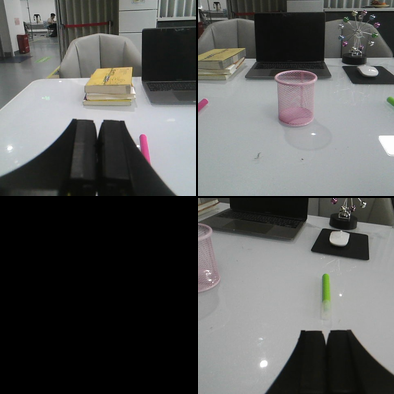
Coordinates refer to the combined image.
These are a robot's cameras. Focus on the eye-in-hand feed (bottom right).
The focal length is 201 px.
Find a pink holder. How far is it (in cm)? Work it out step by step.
Position in the image: (203, 257)
Edge pixels: (206, 225), (206, 290)
Size in the image = 290 − 225 = 65 px
Physical size ≈ 11.8 cm
Depth = focal length × physical size / size in the image = 201 × 11.8 / 65 = 36.5 cm
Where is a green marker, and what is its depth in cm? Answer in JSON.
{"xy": [326, 295], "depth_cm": 38.2}
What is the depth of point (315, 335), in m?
0.11
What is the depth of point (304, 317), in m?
0.35
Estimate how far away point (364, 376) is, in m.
0.07
